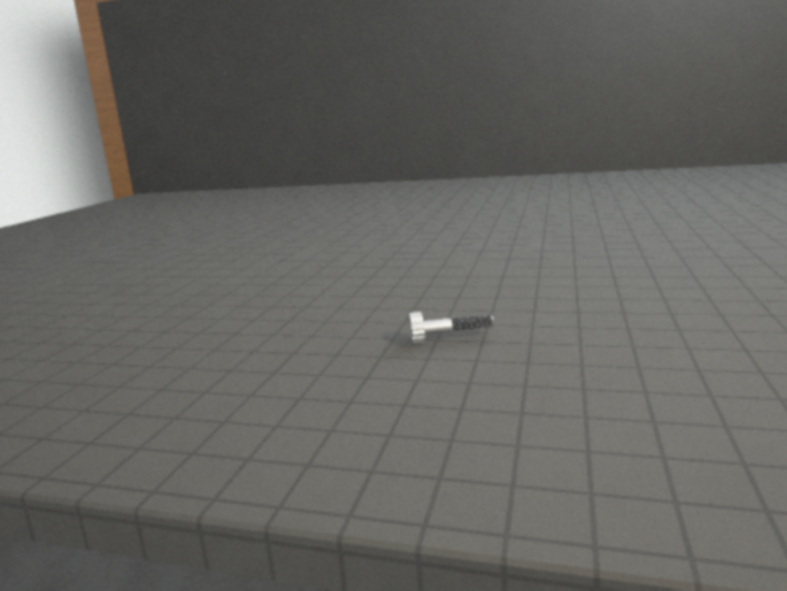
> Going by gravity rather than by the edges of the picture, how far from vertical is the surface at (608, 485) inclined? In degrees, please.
90°
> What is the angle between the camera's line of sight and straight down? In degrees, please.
72°
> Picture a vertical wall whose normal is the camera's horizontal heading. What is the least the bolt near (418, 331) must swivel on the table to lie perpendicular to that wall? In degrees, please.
85°
